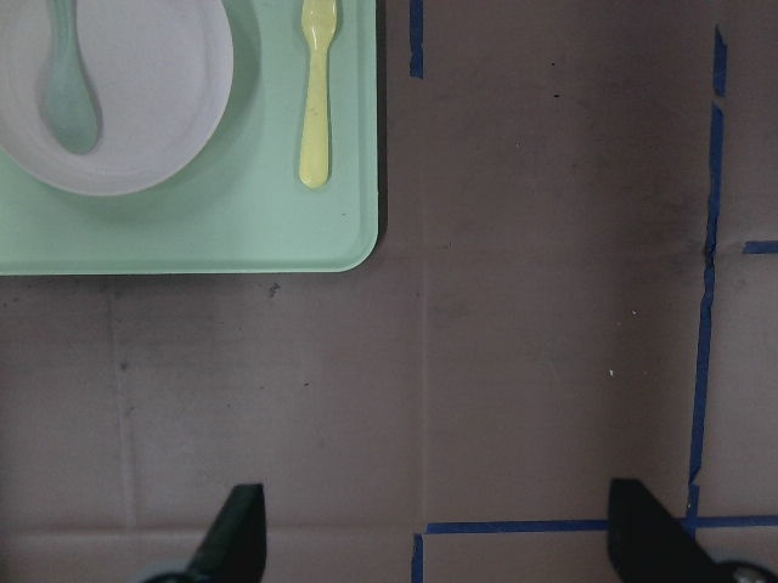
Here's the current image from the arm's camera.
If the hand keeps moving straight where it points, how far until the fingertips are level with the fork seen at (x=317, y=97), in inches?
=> 11.3
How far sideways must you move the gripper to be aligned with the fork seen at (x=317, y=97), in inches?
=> 2.7 left
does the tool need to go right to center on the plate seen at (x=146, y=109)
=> no
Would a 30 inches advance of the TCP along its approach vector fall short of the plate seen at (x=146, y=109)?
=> no
